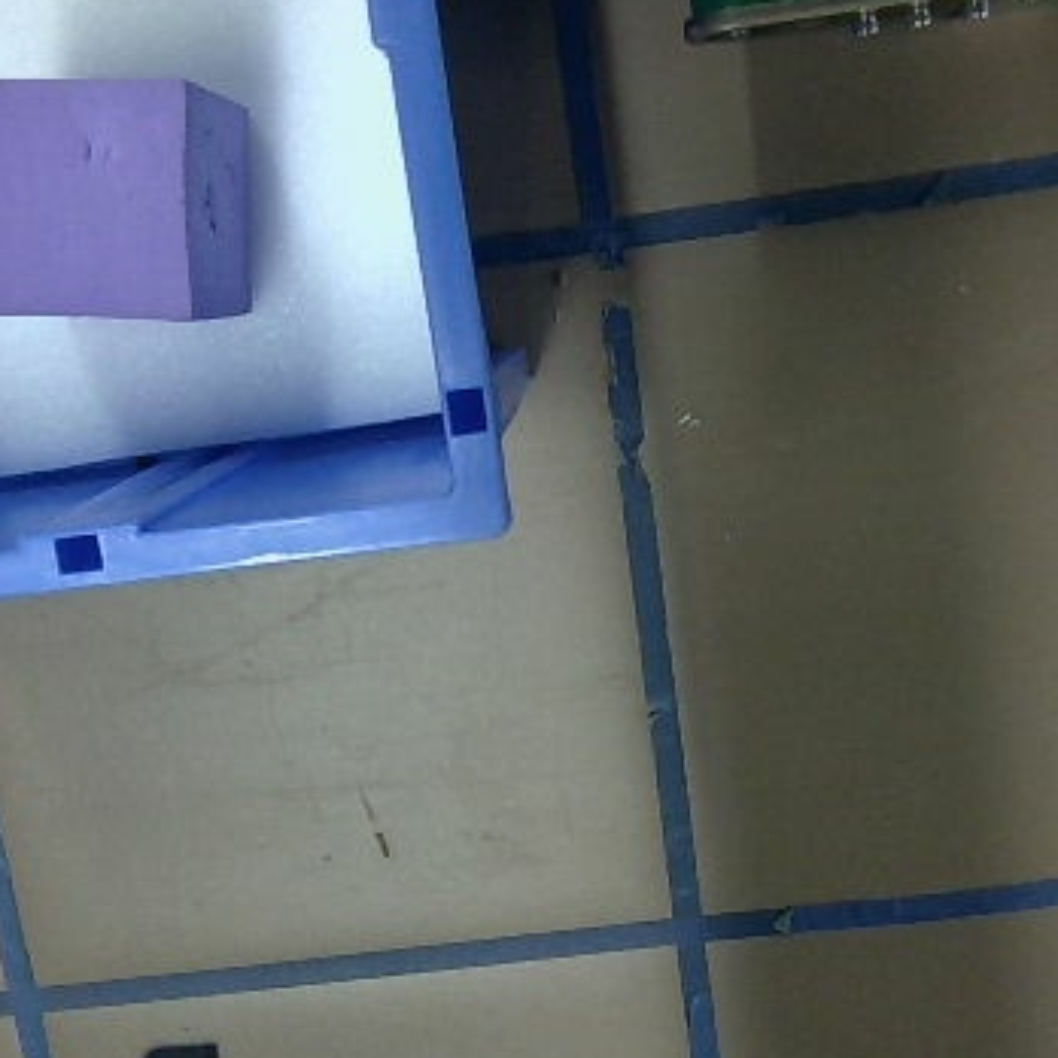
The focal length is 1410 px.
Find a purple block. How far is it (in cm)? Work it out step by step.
Location: (104, 183)
Edges: (101, 80), (101, 314)
Size in pixels = 314 - 80 = 234 px
True size ~ 5.7 cm
Distance from the camera = focal length * true size / size in pixels = 1410 * 5.7 / 234 = 34.3 cm
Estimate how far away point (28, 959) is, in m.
0.51
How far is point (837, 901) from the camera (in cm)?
48.4
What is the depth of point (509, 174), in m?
0.44
